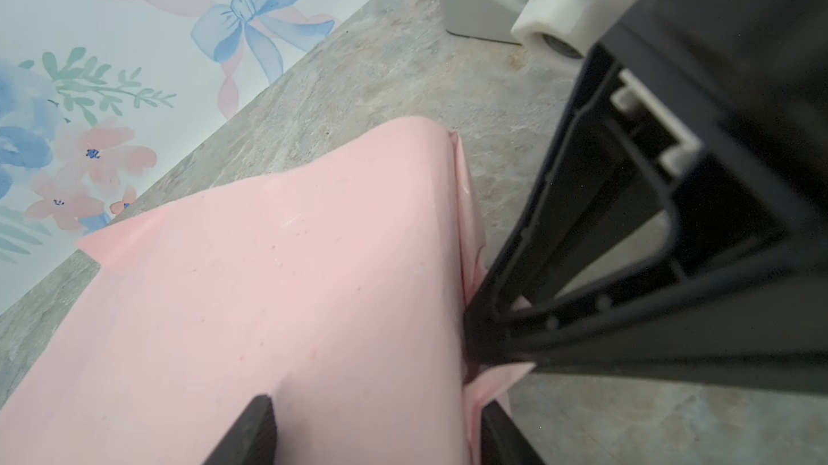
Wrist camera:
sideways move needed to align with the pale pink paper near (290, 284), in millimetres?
Left 29 millimetres.
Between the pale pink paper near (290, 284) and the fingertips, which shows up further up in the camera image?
The pale pink paper near (290, 284).
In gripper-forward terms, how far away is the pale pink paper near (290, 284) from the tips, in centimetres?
4.3 centimetres.
